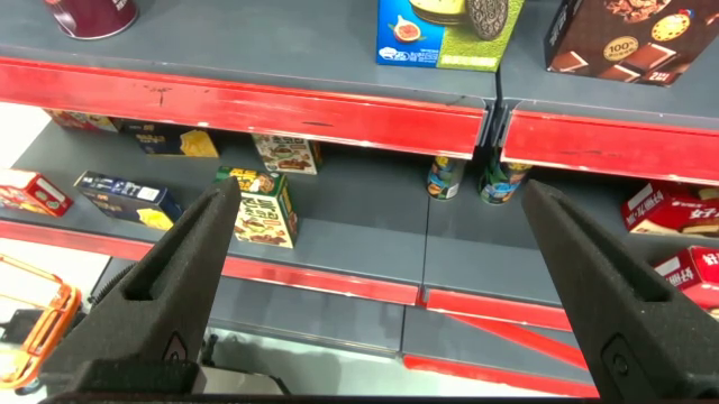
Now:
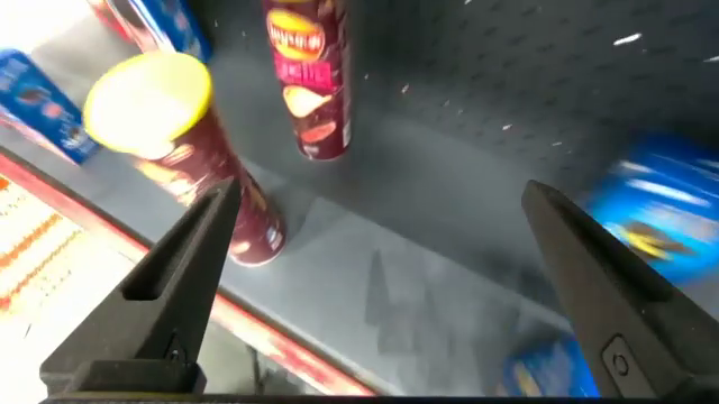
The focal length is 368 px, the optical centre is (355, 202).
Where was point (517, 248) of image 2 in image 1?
out of view
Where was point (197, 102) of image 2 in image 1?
out of view
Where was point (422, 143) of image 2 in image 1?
out of view
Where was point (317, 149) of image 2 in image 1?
out of view
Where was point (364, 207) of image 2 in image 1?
out of view
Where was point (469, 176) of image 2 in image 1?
out of view
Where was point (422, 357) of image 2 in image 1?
[292, 30]
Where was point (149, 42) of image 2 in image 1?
out of view
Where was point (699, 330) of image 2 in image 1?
on the gripper
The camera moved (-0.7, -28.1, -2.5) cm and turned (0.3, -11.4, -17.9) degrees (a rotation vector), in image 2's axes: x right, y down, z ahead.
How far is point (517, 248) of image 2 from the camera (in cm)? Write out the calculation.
Same point in image 1: out of view, so can't triangulate
Depth by eye ≈ 37.9 cm
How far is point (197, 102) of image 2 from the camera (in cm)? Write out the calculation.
Same point in image 1: out of view, so can't triangulate
Depth by eye ≈ 21.5 cm
